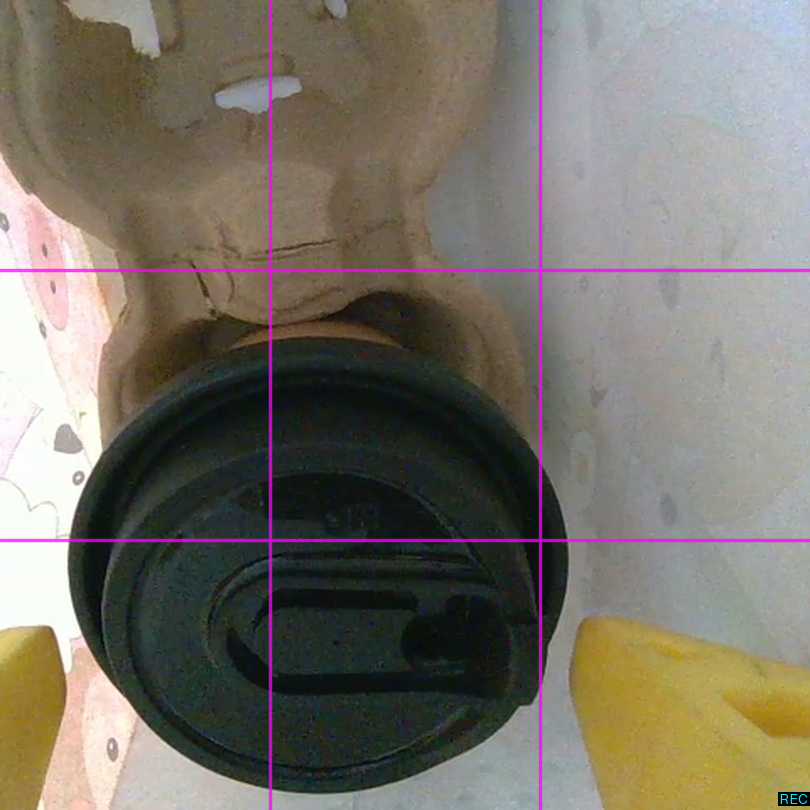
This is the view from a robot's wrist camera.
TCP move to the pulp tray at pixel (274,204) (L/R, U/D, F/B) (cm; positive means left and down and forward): +0.8, -5.1, +7.3
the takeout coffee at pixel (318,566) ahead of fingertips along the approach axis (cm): 1.0
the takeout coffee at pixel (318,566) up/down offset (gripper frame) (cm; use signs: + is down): -0.8
